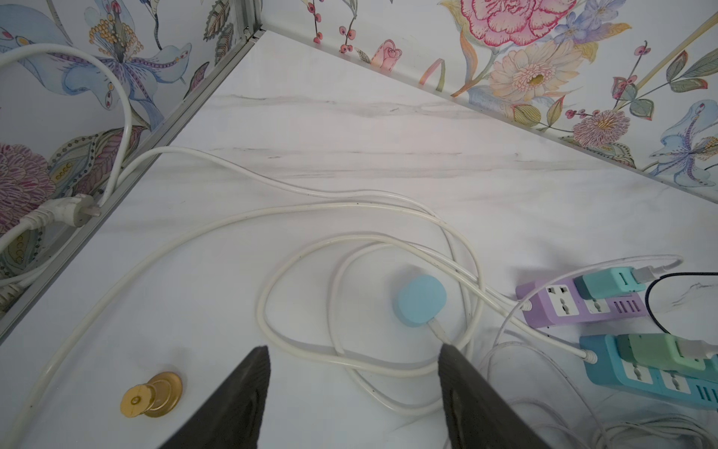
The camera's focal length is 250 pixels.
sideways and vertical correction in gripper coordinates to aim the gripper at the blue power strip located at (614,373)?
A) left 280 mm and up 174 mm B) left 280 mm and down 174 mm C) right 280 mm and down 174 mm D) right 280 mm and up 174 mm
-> C
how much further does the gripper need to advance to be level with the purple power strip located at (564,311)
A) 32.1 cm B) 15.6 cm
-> B
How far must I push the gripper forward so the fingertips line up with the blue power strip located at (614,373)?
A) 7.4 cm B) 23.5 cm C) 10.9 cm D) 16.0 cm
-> C
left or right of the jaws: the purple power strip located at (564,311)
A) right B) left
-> A
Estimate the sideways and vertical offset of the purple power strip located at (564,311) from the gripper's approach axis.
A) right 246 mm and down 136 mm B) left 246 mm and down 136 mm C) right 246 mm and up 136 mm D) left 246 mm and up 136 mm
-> A
